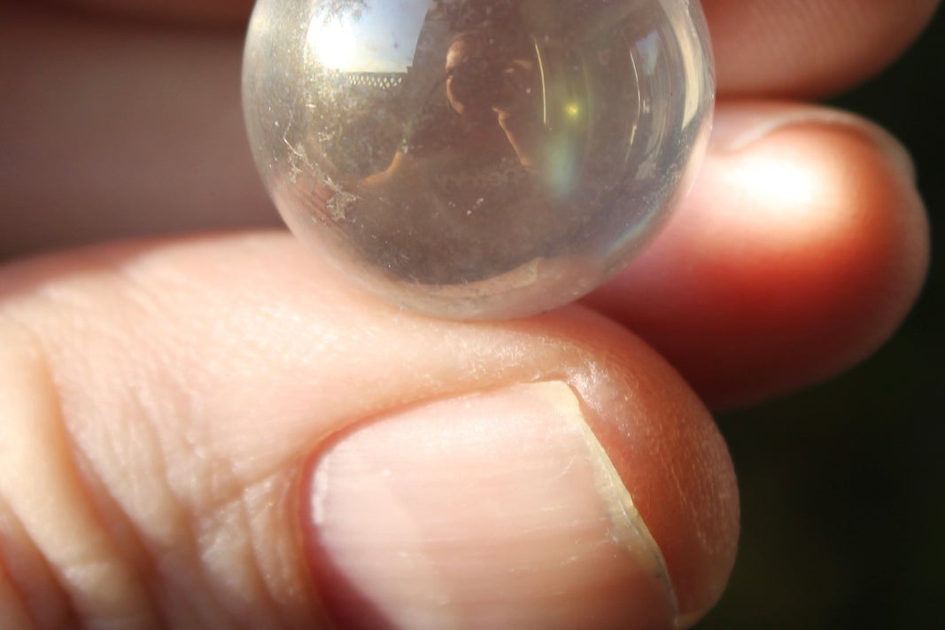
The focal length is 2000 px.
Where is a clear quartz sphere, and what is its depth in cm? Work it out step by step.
Position in the image: (477, 85)
Edge pixels: (247, 61), (712, 104)
Size in the image = sqrt((712 - 247)^2 + (104 - 61)^2) = 467 px
True size: about 2.0 cm
Distance = focal length * true size / size in the image = 2000 * 2.0 / 467 = 8.6 cm
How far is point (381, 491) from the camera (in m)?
0.09
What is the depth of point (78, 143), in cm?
11.9
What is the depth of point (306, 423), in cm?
9.2
